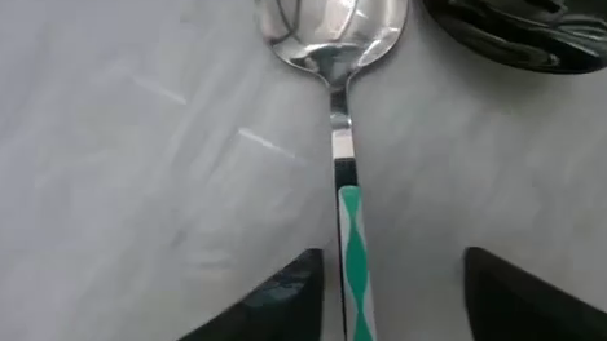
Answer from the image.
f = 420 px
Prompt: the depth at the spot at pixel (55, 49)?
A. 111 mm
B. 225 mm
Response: A.

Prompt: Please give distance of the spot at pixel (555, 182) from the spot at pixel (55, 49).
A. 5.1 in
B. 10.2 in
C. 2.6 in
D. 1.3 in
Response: A.

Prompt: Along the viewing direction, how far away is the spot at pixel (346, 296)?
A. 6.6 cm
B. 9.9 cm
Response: B.

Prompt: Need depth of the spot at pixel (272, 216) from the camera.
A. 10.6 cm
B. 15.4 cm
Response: A.

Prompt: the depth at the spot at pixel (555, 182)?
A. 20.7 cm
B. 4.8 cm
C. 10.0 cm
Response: C.

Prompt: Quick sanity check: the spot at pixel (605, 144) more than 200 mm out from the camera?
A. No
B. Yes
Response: A.

